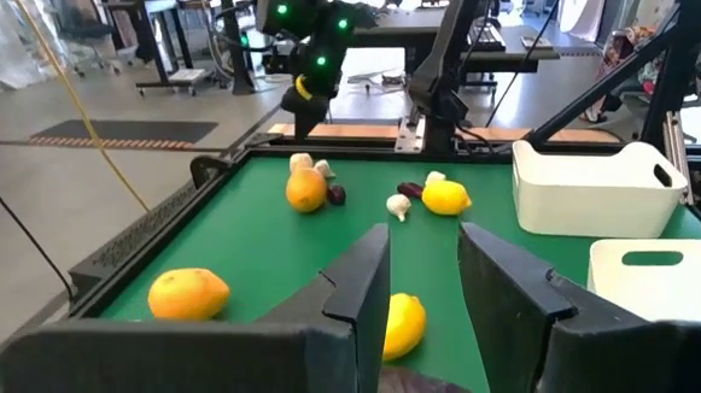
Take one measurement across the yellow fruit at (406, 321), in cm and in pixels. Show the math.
Physical span ≈ 5.4 cm
Endpoints: (402, 356), (410, 295)
Apparent span = √((410 - 402)² + (356 - 295)²) = 62 px
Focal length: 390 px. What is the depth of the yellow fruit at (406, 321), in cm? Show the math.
Depth = focal length · physical span / apparent span = 390 · 5.4 / 62 = 34.0 cm
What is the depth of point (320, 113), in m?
0.537
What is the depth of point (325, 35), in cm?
53.0
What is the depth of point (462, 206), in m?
0.549
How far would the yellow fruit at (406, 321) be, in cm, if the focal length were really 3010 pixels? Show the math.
Depth = focal length · physical span / apparent span = 3010 · 5.4 / 62 = 262.2 cm
